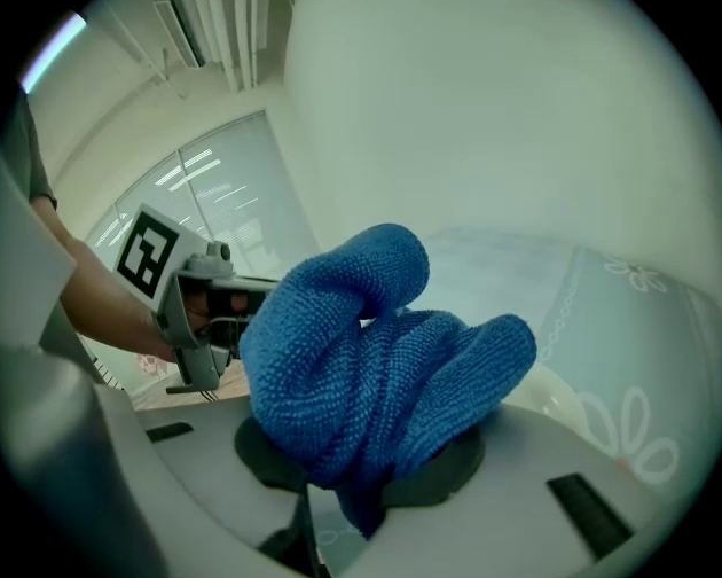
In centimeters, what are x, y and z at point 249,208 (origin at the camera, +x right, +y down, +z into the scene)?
(-125.1, -90.4, 163.9)

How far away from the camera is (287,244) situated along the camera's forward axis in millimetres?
1953

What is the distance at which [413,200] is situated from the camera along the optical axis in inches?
26.66

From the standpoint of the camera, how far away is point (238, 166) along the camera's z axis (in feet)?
4.675

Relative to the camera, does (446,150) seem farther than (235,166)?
No

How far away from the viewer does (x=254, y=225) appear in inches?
68.17

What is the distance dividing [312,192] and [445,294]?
186.6cm

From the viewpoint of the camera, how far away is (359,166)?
85.8 centimetres

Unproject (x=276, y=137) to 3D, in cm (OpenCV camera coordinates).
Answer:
(-93.7, -169.0, 144.1)

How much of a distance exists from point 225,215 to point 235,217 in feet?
0.410

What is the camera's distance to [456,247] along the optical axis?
0.415 metres

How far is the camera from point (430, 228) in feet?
2.204

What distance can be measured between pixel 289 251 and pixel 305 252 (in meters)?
0.197

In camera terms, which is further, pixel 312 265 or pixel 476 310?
pixel 476 310

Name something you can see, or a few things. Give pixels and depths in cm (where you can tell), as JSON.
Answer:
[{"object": "cloth", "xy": [376, 350], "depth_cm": 6.2}, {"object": "plate", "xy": [566, 396]}]

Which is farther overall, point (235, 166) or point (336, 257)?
point (235, 166)

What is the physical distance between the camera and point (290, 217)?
185.0 cm

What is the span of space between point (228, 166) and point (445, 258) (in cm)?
230.0
